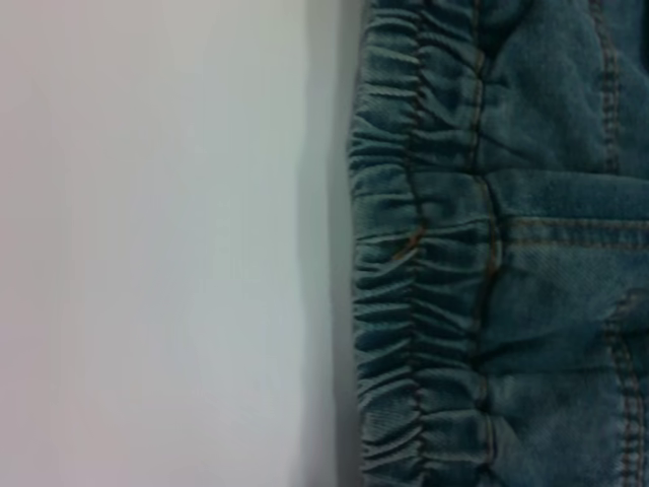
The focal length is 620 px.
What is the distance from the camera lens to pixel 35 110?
163 millimetres

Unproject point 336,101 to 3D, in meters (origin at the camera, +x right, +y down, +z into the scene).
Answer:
(0.006, -0.046, 0.196)

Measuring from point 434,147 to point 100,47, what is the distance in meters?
0.105

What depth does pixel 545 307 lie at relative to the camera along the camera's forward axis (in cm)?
20.4

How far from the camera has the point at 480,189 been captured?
0.204 meters

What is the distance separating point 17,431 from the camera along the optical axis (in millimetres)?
154

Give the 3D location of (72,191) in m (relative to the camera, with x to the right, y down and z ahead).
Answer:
(-0.065, -0.015, 0.165)

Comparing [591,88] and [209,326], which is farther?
[591,88]

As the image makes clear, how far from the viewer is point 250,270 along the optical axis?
18.0cm

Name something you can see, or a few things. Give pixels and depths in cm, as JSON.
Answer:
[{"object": "ruched waistband", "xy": [416, 264], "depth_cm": 19.4}]

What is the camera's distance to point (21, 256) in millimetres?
159

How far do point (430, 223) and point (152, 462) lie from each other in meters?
0.107

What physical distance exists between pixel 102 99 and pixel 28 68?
0.064 ft

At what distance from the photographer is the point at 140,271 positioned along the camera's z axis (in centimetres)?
16.9

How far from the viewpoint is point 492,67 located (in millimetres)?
210

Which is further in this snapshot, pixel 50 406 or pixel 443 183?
pixel 443 183

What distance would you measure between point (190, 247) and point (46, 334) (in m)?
0.043
